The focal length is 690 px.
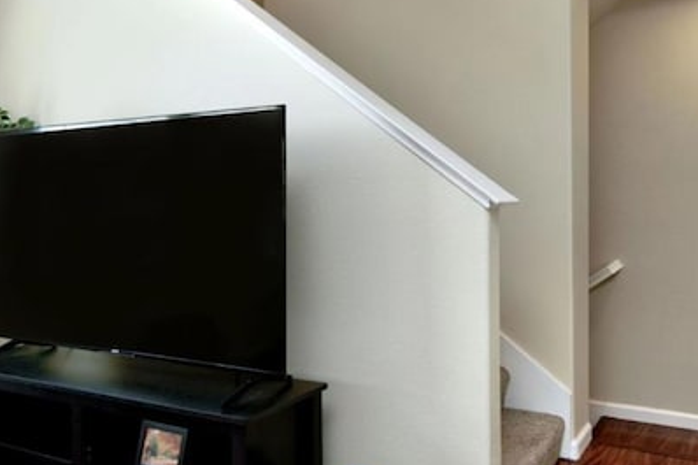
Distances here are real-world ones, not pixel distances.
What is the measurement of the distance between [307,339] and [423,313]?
0.47m

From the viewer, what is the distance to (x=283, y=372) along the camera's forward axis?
6.96 feet

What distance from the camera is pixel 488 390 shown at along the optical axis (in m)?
2.11

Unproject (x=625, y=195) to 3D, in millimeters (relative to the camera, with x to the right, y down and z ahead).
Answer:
(1536, -205, 3740)

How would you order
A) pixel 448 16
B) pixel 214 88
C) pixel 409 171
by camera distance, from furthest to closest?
pixel 448 16, pixel 214 88, pixel 409 171

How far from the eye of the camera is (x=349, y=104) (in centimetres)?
233

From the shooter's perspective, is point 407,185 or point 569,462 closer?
point 407,185

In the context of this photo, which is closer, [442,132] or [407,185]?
[407,185]

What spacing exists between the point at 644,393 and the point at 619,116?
1.53 m

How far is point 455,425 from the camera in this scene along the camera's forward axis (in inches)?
85.7

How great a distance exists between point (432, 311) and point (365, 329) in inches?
10.3

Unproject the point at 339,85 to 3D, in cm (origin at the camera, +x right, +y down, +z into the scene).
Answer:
(-3, -50, 233)

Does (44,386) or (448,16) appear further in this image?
(448,16)

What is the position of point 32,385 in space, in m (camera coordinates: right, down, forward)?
(-1.09, 0.53, 2.48)

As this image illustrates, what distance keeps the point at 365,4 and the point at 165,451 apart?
2.38 metres

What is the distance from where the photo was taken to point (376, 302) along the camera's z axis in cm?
231

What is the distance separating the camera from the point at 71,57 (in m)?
3.14

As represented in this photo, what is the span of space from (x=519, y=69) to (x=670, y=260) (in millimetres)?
1428

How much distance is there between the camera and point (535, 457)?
2.72 meters

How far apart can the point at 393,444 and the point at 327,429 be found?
26 centimetres

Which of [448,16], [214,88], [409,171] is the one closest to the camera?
[409,171]

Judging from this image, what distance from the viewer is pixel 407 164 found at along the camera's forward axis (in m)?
2.22

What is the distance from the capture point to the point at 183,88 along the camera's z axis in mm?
2759
